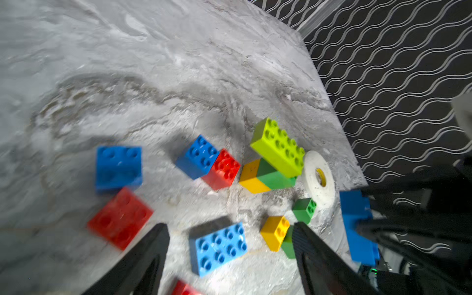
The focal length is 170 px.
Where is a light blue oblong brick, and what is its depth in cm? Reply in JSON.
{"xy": [219, 247], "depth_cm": 18.0}
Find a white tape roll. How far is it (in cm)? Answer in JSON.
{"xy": [319, 179], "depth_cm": 38.8}
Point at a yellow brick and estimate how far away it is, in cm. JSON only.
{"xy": [251, 176], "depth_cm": 23.1}
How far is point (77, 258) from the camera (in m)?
0.130
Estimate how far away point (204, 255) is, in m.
0.168
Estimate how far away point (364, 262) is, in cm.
16.8
